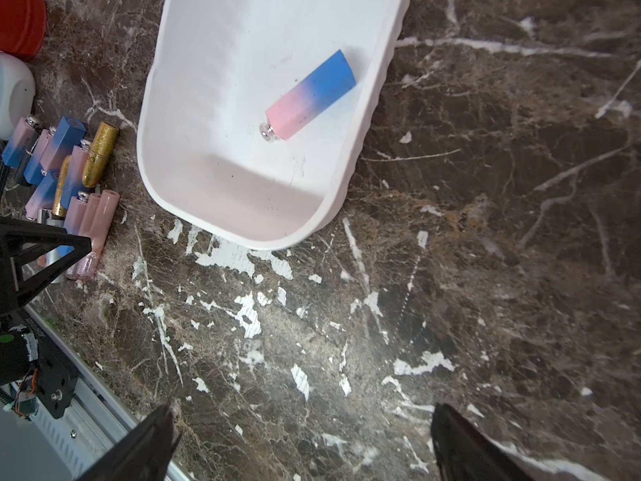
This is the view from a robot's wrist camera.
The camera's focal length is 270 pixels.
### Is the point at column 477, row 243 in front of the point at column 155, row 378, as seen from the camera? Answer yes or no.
yes

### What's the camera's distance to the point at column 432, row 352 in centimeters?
From where the picture was taken, the point at column 432, row 352 is about 19.6 cm away.

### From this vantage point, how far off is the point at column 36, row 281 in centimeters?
From where the picture was taken, the point at column 36, row 281 is about 21.7 cm away.

